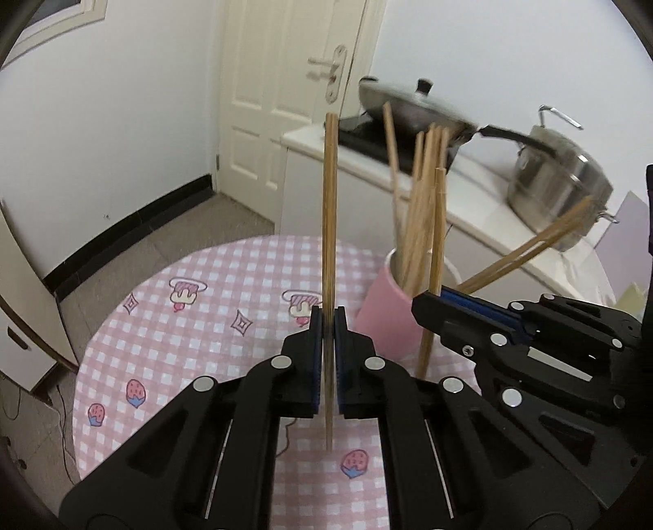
Order the white counter at <469, 212> and the white door at <281, 82> by distance to the camera: which is closest? -> white counter
Judging from the image, how far is the white door at <281, 82> from the pink cup at <385, 318> in centimeters? Just the number. -> 114.1
i need the depth for the lidded wok at <412, 106>
(Unit: centimeters) Just the number. -> 43.2
depth check: the pink cup at <385, 318> vs point <459, 429>, which is farther -> pink cup at <385, 318>
Which is closer: the pink checked cloth at <183, 326>, point <155, 126>? -> pink checked cloth at <183, 326>
Point <121, 320> nearer to the lens than point <495, 385>? (yes/no) -> no
